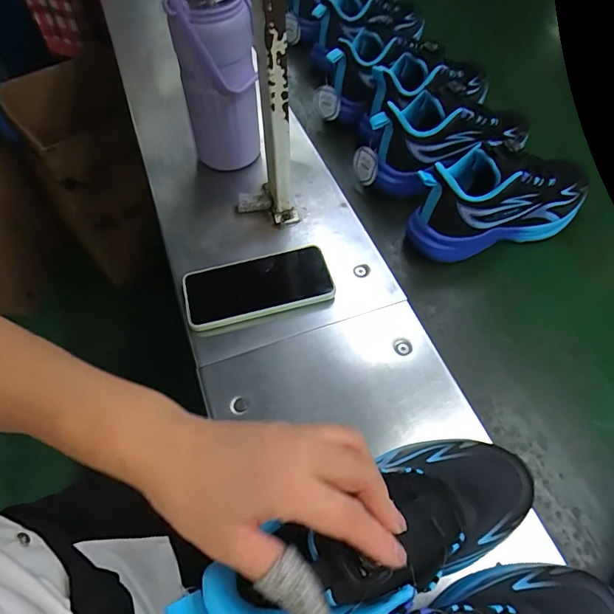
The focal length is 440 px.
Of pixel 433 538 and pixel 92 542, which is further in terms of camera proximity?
pixel 92 542

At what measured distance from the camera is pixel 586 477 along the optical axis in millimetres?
411

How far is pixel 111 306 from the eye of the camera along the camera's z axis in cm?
136.8

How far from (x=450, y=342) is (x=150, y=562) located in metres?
0.36

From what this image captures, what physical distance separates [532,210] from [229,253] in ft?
1.20

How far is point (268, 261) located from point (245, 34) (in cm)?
25.1

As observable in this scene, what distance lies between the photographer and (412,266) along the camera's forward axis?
556 mm

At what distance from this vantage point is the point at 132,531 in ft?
1.22

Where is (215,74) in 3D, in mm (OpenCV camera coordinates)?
(-101, -258, 491)

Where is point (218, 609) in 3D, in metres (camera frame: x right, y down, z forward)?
(-0.048, 0.166, 0.244)

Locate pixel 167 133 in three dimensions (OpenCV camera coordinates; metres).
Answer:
(-0.214, -0.266, 0.680)

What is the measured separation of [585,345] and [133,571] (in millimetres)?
496

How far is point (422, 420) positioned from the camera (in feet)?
1.37

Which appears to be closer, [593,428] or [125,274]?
[593,428]

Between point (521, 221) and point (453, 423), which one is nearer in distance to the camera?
point (453, 423)

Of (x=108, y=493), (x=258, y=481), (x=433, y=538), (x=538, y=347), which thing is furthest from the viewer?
(x=538, y=347)

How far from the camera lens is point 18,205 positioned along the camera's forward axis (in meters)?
1.08

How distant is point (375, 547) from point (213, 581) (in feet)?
0.31

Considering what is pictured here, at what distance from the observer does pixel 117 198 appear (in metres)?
1.13

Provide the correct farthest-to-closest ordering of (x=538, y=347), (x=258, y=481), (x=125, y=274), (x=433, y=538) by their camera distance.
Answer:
(x=125, y=274) > (x=538, y=347) > (x=433, y=538) > (x=258, y=481)

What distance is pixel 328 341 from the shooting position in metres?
0.47

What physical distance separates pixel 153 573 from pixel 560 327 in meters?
0.48

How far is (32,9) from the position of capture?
43.46 inches
